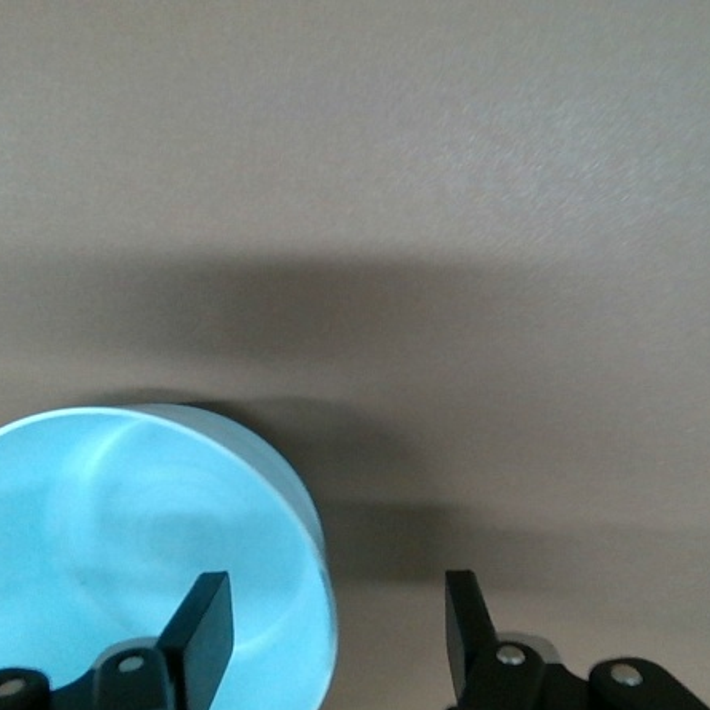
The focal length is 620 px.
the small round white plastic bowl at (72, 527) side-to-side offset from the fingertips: 87 millimeters to the left
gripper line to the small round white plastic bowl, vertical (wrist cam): 10 millimeters up
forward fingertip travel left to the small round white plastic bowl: 35 millimeters
